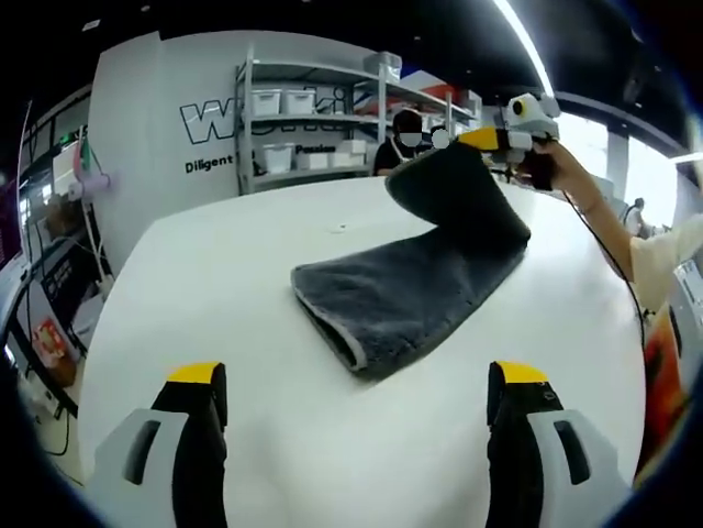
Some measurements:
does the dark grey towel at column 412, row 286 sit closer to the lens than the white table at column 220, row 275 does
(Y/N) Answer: Y
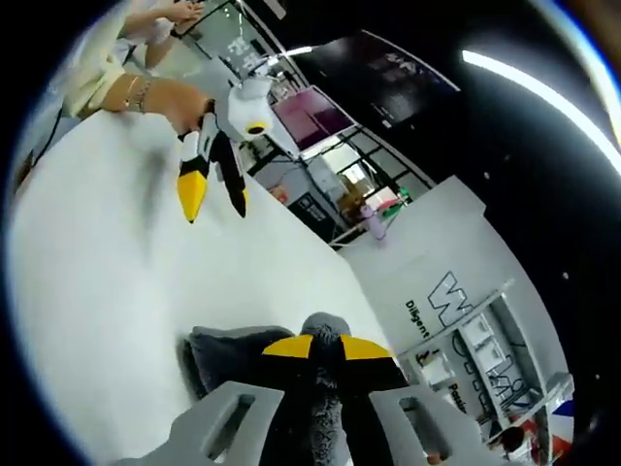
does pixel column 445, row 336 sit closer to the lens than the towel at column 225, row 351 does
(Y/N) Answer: N
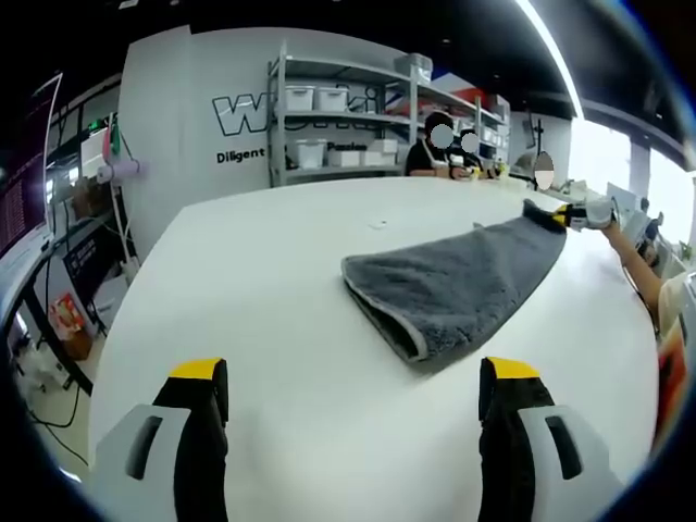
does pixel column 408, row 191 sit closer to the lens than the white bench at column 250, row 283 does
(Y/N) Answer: N
